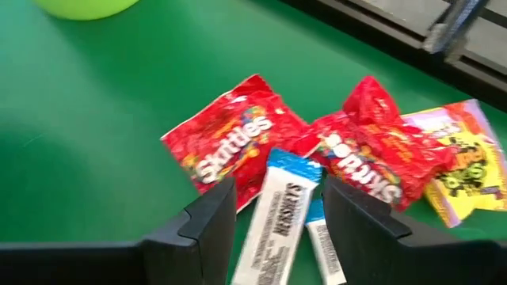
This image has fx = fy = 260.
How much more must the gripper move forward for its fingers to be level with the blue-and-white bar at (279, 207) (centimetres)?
The approach depth from the fingertips to the blue-and-white bar at (279, 207) is about 3.4 centimetres.
